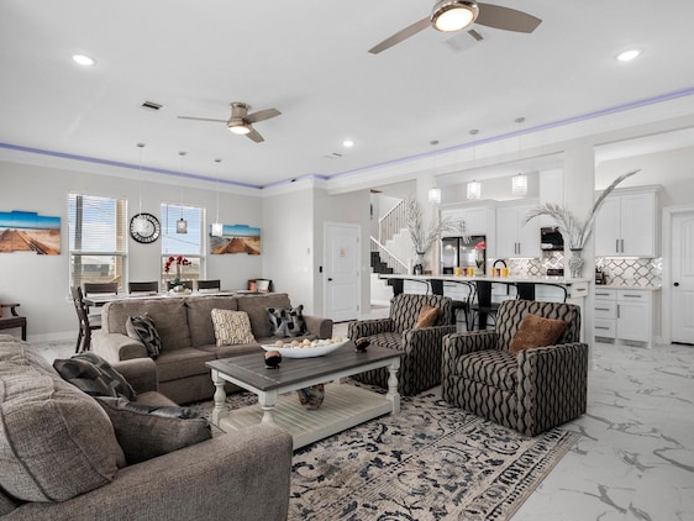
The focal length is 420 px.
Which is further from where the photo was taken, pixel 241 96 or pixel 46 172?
pixel 46 172

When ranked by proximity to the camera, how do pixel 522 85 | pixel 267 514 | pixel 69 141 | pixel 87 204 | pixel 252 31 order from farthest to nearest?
pixel 87 204, pixel 69 141, pixel 522 85, pixel 252 31, pixel 267 514

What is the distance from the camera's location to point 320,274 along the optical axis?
26.3ft

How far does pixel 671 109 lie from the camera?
172 inches

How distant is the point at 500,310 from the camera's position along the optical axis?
383 centimetres

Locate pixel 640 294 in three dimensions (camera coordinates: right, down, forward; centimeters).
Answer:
(413, 48, 599)

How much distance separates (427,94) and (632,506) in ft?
12.1

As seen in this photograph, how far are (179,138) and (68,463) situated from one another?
5.31 m

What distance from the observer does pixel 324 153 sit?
644cm

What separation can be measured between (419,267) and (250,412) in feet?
12.5

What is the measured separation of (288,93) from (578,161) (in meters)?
3.47

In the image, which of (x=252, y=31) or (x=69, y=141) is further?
(x=69, y=141)

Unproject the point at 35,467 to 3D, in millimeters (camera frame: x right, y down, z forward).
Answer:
(-753, 499, 981)

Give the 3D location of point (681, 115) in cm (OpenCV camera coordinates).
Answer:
(338, -147, 434)

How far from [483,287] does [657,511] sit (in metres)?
3.47

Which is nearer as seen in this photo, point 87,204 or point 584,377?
point 584,377

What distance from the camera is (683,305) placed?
19.6 feet

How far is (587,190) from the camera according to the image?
16.4 ft

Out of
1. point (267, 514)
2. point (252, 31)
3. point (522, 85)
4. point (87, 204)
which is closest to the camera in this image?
point (267, 514)

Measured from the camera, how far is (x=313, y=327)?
4453 mm

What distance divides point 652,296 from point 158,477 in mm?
6800

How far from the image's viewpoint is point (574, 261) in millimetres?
4958

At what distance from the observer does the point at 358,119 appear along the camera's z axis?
16.3 feet
